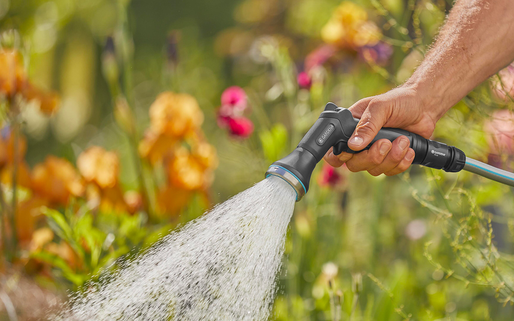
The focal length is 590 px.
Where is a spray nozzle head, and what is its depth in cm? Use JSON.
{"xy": [311, 150], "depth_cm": 63.5}
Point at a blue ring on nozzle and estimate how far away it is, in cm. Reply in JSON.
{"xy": [286, 180], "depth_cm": 60.9}
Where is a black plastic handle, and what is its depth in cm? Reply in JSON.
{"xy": [346, 126], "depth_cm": 66.0}
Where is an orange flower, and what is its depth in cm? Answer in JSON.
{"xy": [175, 114], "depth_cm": 101.5}
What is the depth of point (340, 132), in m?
0.657
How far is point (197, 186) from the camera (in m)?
1.004
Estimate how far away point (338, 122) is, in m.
0.655
